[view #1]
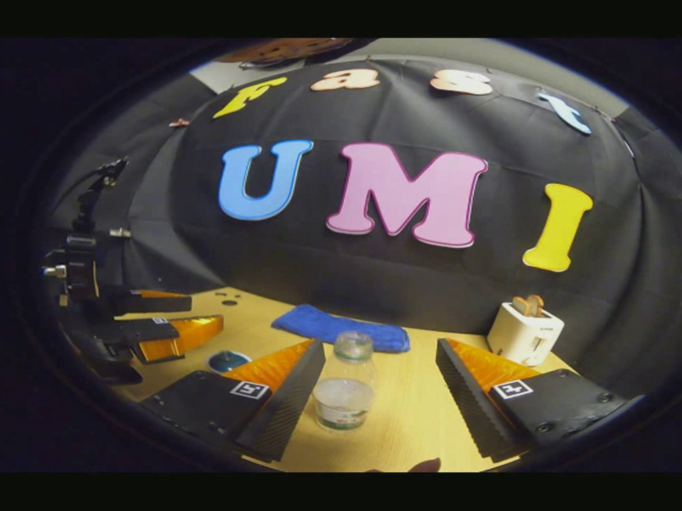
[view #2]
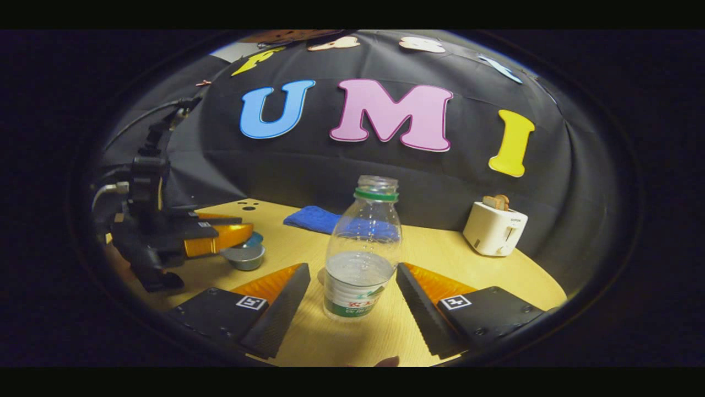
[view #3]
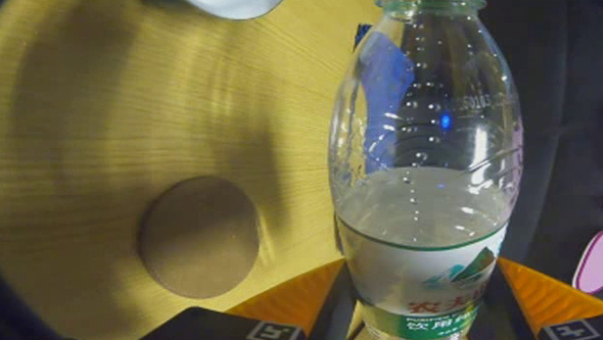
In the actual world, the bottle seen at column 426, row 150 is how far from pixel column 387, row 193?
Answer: Approx. 1.9 centimetres
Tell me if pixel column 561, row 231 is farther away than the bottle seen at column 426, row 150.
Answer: Yes
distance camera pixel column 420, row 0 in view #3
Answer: Approx. 7.8 centimetres
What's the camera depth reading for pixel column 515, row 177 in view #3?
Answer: Approx. 8.5 centimetres
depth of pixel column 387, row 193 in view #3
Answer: Approx. 9.0 centimetres
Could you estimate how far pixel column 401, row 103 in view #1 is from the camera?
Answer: Approx. 55.2 centimetres
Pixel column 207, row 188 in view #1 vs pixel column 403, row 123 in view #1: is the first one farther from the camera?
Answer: Yes
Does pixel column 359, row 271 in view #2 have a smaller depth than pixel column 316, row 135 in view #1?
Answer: Yes
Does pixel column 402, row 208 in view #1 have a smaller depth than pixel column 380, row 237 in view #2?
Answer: No
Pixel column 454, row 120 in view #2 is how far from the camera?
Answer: Approx. 47.2 centimetres
